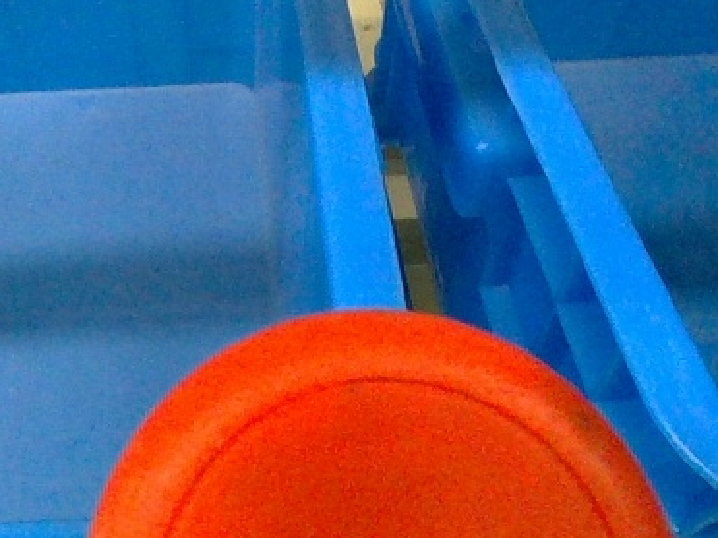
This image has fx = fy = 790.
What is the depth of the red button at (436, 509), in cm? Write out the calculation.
Real size ~ 5.1 cm
Opposite edges: (97, 509), (662, 509)
Size in pixels = 662 - 97 = 565 px
Depth = focal length * real size / size in pixels = 790 * 5.1 / 565 = 7.1 cm
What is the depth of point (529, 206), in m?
0.19
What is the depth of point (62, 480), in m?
0.31
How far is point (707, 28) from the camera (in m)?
0.43
